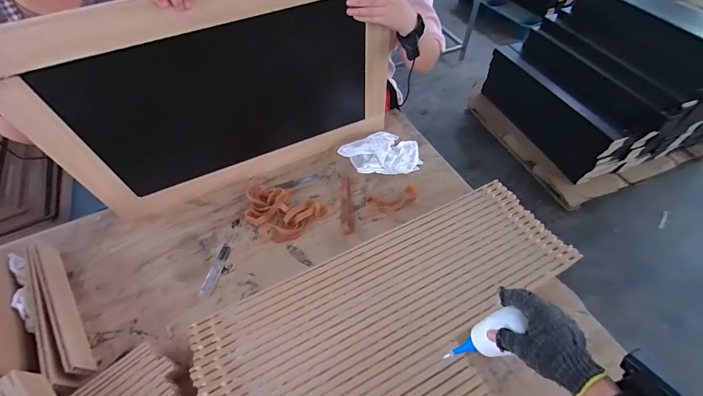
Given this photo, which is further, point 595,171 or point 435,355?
point 595,171

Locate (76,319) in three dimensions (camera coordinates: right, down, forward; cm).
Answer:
(-58.6, 25.8, 66.8)

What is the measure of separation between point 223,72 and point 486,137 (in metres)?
1.914

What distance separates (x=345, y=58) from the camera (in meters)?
0.979

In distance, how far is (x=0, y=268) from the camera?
2.248ft

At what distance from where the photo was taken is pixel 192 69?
735 mm

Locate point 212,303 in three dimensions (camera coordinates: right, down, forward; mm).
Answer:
(-308, 234, 696)

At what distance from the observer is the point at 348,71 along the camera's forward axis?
39.50 inches

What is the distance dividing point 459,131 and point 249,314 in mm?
2126

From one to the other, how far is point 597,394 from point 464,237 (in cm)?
36.6

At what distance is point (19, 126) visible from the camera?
558mm

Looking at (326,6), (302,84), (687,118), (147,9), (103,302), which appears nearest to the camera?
(147,9)

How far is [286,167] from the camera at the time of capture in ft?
3.087

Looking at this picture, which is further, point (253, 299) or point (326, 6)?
point (326, 6)

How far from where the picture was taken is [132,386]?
21.81 inches

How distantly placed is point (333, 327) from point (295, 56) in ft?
2.436

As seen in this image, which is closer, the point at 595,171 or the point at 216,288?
the point at 216,288

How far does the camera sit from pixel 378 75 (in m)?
0.842

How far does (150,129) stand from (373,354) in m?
0.688

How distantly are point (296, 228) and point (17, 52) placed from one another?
57.8 centimetres

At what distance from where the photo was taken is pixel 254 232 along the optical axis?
2.614 feet

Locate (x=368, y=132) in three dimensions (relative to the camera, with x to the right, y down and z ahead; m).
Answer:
(0.054, -0.204, 0.975)

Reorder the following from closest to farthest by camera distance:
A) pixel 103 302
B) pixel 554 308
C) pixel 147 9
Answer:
pixel 554 308 → pixel 147 9 → pixel 103 302
